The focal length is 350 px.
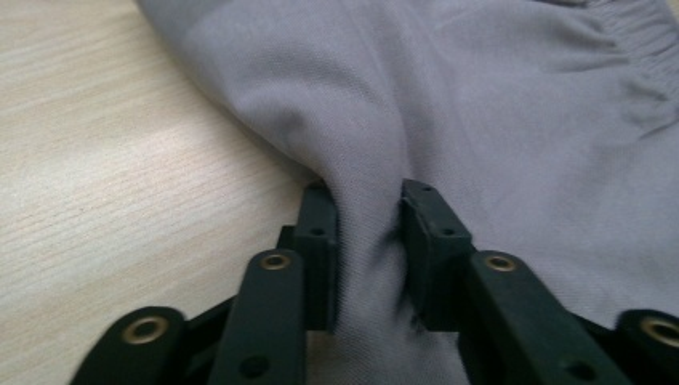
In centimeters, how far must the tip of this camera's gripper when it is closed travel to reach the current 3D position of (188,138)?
6.7

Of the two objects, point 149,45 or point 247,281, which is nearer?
point 247,281

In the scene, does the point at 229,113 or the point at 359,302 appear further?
the point at 229,113

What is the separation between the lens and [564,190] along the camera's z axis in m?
0.106

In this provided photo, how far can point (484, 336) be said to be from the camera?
0.063m

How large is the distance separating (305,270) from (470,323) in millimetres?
34

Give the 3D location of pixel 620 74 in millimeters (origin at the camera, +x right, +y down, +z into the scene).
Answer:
(108, -46, 133)

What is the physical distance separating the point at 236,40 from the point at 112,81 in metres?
0.059

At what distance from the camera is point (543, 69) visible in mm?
133

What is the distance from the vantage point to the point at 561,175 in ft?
0.359

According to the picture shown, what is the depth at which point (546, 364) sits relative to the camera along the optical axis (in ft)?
0.152

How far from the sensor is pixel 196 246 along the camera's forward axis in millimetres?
105

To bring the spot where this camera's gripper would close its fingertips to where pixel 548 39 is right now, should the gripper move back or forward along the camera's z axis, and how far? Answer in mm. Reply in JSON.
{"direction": "forward", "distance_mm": 23}

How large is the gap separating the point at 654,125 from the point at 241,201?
150mm

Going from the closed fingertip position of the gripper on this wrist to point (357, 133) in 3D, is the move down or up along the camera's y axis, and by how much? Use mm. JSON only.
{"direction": "up", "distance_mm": 23}

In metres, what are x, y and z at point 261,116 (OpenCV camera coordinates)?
(-0.020, -0.020, 0.091)

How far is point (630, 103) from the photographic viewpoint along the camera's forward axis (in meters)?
0.129

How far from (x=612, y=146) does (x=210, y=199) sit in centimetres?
13.7

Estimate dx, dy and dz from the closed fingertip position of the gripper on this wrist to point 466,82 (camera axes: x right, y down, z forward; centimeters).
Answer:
(3.5, -4.6, 0.9)

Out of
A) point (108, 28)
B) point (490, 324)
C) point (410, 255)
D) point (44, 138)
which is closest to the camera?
point (490, 324)

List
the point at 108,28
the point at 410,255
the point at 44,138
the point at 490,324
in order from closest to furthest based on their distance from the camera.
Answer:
the point at 490,324, the point at 410,255, the point at 44,138, the point at 108,28

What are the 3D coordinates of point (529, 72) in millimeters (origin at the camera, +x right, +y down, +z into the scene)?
(72, -45, 131)

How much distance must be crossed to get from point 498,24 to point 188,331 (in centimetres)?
14.6

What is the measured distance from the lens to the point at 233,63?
94mm

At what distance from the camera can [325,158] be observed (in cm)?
8.6

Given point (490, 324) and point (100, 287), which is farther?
point (100, 287)

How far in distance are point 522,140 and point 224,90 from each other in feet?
0.309
